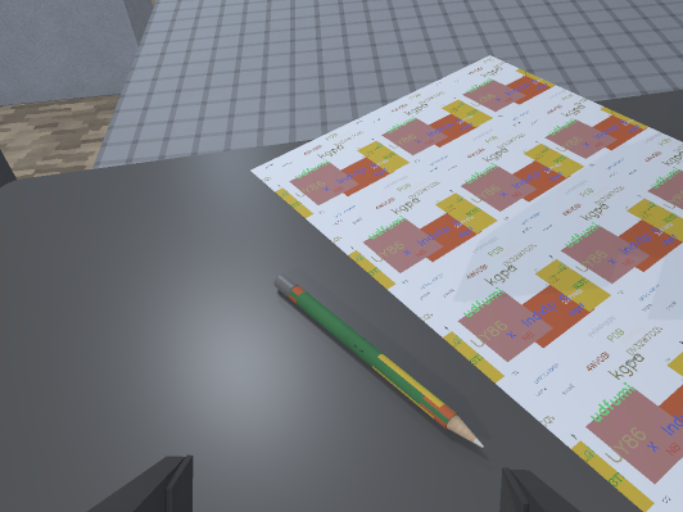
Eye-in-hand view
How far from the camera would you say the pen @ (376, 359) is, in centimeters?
27.1 cm.
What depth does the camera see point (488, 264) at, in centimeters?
31.6 cm.
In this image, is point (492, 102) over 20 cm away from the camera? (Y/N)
Y.
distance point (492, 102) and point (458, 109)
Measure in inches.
1.0 in.
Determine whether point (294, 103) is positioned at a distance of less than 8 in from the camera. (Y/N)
N.
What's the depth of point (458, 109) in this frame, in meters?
0.422 m.
